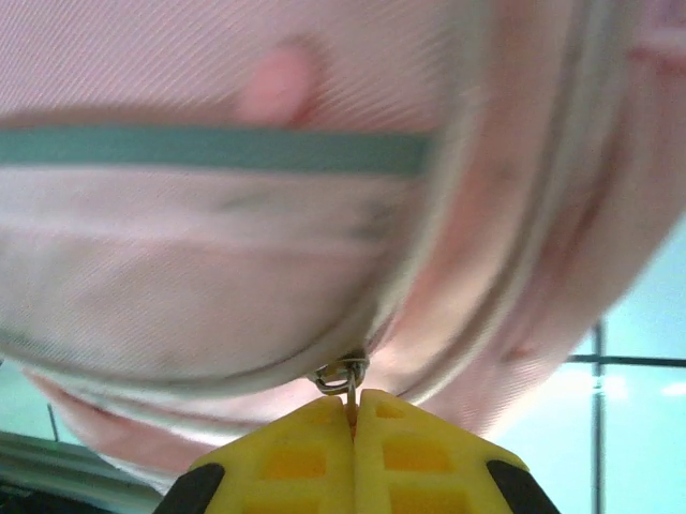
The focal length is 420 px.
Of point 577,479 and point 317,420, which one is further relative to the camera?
point 577,479

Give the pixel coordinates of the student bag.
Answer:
[215, 246]

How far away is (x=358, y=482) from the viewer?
0.059m

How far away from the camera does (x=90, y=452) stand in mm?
345

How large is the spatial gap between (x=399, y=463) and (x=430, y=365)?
7.3 centimetres

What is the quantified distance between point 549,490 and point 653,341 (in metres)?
0.092

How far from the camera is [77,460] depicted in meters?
0.354

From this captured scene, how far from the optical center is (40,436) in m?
0.366

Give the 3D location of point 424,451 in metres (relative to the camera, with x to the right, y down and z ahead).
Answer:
(0.014, 0.032, 0.071)

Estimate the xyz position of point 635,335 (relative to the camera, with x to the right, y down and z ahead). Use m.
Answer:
(0.131, 0.033, 0.187)

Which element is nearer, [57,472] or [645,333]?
[645,333]

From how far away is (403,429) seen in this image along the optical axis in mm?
73

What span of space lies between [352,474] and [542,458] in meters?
0.194

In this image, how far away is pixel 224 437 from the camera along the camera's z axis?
16.6 cm

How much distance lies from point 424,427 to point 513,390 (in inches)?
3.62

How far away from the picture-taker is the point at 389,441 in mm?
70

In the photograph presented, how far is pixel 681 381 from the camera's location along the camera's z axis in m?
0.184

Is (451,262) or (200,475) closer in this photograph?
(200,475)
